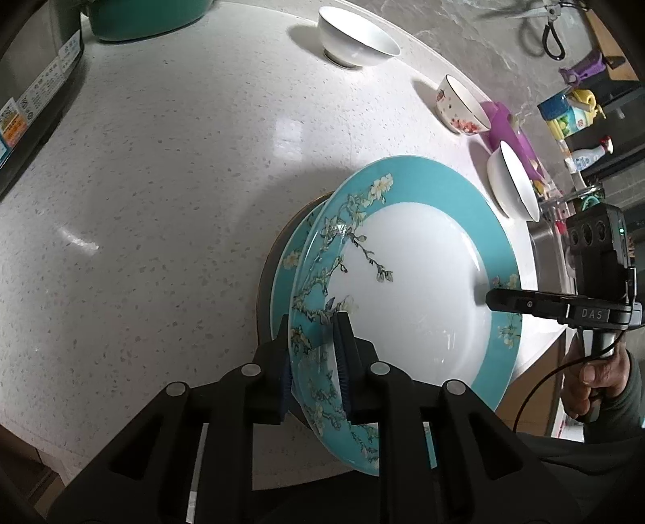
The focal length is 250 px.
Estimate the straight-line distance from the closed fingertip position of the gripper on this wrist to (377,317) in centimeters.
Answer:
4.8

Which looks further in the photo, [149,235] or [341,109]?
[341,109]

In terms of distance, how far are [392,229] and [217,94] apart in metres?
0.19

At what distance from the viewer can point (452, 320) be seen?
18.5cm

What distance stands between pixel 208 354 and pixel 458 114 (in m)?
0.47

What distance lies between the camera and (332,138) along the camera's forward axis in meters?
0.20

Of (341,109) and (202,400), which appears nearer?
(202,400)

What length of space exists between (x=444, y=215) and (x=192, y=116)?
0.730 feet

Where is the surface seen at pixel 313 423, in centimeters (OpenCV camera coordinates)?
(-0.1, 6.8, 9.1)

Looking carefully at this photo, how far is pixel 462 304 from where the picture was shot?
0.19m

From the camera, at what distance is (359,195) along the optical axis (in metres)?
0.14

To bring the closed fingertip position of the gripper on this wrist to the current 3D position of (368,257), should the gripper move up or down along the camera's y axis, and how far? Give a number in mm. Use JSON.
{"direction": "up", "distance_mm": 40}

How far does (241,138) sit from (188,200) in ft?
0.21

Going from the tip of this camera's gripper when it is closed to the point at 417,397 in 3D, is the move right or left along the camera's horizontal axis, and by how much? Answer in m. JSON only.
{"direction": "right", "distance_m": 0.031}

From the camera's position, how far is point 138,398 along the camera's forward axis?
0.10 m

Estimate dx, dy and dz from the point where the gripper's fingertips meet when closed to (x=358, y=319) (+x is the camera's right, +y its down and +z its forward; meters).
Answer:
(0.026, -0.001, 0.018)

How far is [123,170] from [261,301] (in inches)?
5.38

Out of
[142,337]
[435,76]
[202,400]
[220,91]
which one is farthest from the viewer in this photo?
[435,76]

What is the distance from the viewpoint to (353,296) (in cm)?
14.9

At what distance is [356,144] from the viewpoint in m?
0.22

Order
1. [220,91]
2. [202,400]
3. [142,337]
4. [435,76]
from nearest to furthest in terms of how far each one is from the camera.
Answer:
[202,400] < [142,337] < [220,91] < [435,76]

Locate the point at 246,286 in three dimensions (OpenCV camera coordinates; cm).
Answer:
(-4.3, 1.3, 14.9)

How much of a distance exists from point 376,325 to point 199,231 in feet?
0.42

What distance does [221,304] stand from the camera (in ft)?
0.46

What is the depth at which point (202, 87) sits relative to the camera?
16.3 centimetres

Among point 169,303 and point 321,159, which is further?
point 321,159

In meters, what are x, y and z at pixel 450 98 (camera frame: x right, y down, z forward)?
(0.226, -0.282, 0.307)
